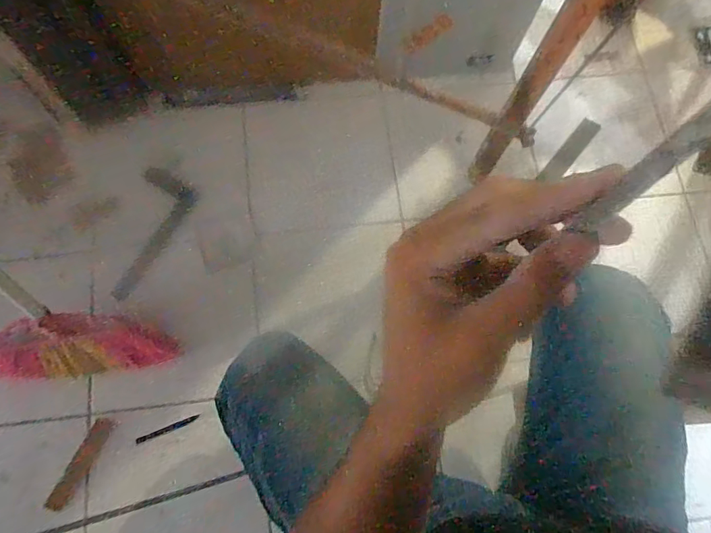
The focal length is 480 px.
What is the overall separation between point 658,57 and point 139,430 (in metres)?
1.279

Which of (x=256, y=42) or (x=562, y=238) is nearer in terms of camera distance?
(x=562, y=238)

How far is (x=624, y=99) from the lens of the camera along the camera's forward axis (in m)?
0.989

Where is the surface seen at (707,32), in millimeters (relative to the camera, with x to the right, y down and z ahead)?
(782, -520, 1062)

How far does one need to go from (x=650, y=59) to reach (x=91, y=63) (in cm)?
109.9

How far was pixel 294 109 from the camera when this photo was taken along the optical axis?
939mm

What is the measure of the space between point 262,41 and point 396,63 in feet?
0.831

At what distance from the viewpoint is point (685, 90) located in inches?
40.26

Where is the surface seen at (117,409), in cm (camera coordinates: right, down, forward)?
(-38.1, 22.8, 76.4)

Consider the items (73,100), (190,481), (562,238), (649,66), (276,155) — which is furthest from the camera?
(649,66)

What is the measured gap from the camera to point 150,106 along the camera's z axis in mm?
788

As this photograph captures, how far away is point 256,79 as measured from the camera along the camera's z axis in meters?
0.886

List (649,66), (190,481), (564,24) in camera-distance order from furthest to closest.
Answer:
(649,66)
(190,481)
(564,24)

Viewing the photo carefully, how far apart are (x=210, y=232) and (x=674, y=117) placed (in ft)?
3.259

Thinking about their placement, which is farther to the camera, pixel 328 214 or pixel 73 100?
pixel 328 214

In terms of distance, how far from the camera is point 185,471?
2.744 ft

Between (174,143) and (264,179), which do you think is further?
(264,179)

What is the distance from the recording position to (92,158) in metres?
0.734

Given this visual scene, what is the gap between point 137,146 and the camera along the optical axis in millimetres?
786

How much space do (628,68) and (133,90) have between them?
94.9 centimetres

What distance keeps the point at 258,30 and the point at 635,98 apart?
771 mm

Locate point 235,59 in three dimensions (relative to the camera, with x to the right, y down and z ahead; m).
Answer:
(-0.213, -0.366, 0.844)

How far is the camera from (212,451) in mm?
898
